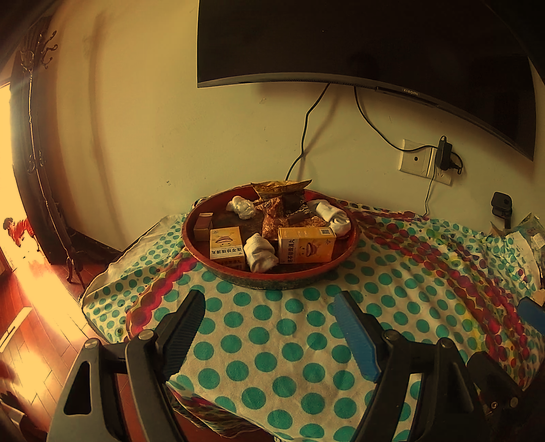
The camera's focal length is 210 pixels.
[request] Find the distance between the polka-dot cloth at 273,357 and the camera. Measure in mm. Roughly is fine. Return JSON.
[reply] {"value_mm": 204}
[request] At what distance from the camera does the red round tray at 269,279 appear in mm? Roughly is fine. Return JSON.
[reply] {"value_mm": 257}
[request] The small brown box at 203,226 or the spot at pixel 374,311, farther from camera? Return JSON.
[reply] {"value": "small brown box at 203,226"}
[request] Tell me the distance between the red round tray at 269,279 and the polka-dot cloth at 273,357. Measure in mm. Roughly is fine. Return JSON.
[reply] {"value_mm": 97}
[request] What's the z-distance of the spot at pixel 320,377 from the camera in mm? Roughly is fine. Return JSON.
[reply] {"value_mm": 181}
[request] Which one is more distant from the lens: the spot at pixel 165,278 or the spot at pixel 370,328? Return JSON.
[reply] {"value": "spot at pixel 165,278"}
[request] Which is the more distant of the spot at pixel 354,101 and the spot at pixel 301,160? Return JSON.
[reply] {"value": "spot at pixel 301,160"}
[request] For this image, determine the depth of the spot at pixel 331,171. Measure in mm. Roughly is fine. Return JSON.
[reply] {"value_mm": 518}
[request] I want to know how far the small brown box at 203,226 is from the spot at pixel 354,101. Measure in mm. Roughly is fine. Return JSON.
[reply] {"value_mm": 450}
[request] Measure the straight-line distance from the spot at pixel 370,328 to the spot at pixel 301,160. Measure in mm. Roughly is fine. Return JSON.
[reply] {"value_mm": 514}
